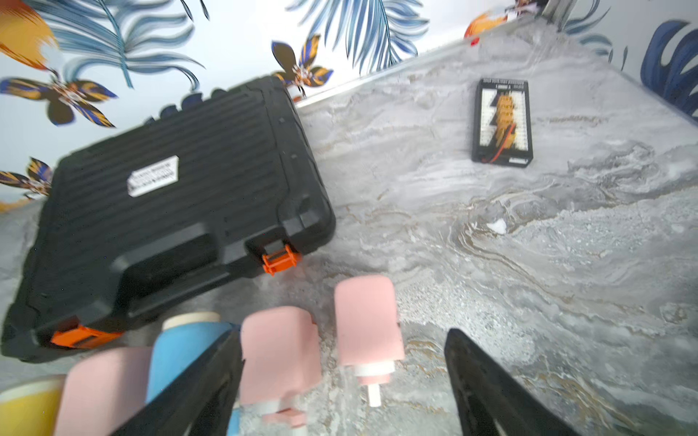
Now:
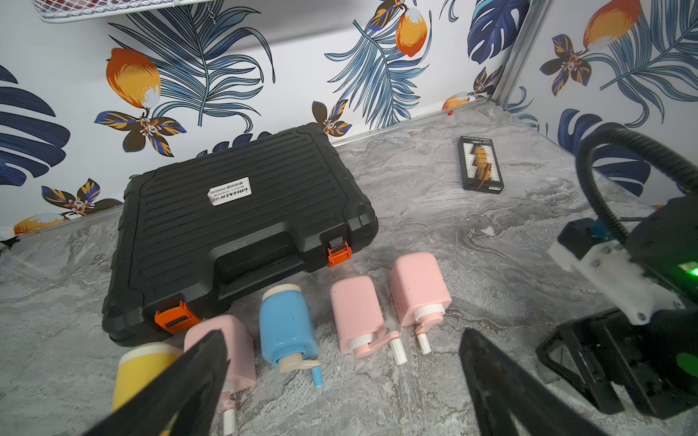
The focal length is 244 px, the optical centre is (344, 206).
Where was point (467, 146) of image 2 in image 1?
[487, 94]
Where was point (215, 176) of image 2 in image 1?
[143, 155]
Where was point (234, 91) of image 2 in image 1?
[157, 36]
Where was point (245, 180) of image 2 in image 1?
[174, 160]
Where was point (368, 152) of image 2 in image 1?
[350, 108]
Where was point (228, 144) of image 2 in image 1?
[175, 108]
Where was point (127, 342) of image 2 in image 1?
[34, 361]
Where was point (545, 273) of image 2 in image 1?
[574, 296]
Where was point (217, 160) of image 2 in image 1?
[150, 133]
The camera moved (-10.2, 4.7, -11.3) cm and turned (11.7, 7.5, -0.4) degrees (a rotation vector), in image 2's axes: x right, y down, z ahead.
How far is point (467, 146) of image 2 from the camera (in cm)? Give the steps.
Same point in image 1: (487, 94)
Lens distortion: small, but non-square pixels can throw off triangulation
Depth ≈ 53.2 cm
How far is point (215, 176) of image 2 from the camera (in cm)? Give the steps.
Same point in image 1: (143, 155)
Lens distortion: small
Without the rotation = (143, 155) rotated by (-11.7, -7.5, 0.4) degrees = (89, 201)
Parallax in x = 89 - 215 = -126 px
Pixels from centre = 89 - 344 = -255 px
Depth = (focal length · move right - pixels from centre · move ahead) / parallax = (244 · (-10.2) - (-255) · (-11.3)) / (-126) = (-2488.8 - 2881.5) / (-126) = -5370.3 / (-126) = 42.6 cm
